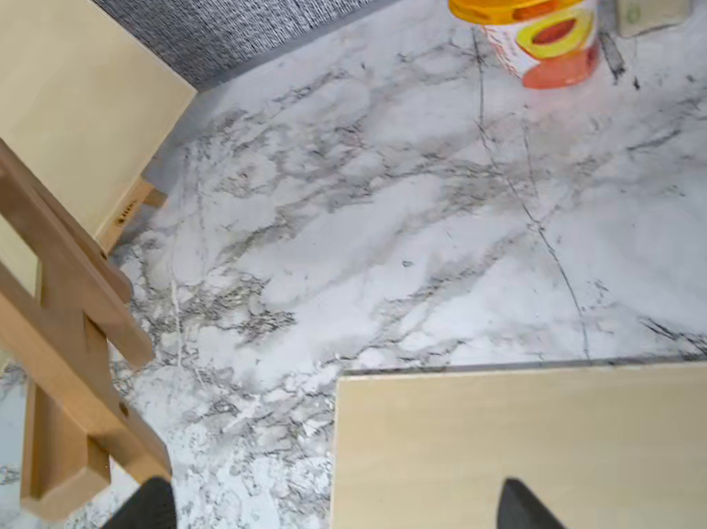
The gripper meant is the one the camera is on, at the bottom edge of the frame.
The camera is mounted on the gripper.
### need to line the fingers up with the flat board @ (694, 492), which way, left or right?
Right

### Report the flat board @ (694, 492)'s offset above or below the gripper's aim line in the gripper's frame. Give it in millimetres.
Down by 122 mm

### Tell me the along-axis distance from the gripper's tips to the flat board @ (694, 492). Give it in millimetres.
98 mm

